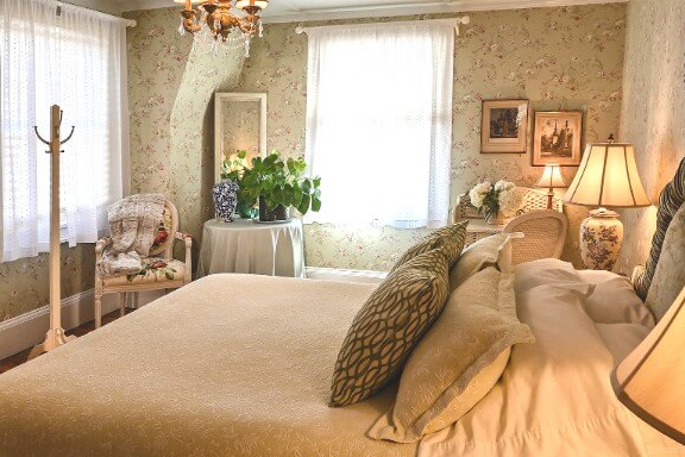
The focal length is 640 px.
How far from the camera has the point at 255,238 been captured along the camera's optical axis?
4.76m

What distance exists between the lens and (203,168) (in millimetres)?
5561

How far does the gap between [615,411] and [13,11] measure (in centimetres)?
406

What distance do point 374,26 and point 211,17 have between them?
257 cm

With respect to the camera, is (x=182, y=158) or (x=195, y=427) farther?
(x=182, y=158)

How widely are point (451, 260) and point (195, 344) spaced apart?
0.94 metres

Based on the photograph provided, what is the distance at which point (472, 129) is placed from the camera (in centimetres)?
499

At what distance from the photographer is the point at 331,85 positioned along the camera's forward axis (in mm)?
5243

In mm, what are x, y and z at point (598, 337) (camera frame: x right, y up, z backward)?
(669, -284, -1663)

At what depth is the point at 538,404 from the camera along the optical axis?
148 centimetres

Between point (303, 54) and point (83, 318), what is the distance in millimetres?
2689

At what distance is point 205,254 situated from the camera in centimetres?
496

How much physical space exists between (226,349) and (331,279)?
335 cm

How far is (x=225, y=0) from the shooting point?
272 centimetres

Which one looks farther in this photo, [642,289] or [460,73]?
[460,73]

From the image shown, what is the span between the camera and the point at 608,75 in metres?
4.61

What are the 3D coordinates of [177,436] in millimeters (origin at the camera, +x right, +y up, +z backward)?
(-402, -508, -1607)

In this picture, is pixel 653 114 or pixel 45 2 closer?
pixel 653 114

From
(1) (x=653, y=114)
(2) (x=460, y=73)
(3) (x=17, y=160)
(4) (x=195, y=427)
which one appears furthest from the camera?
(2) (x=460, y=73)

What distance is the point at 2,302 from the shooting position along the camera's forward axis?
417cm

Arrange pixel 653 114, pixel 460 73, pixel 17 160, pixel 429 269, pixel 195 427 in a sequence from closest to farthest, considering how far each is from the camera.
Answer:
pixel 195 427 → pixel 429 269 → pixel 653 114 → pixel 17 160 → pixel 460 73

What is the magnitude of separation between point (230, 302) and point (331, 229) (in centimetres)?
280

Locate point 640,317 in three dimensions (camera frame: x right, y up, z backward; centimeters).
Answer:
(91, -27, -194)
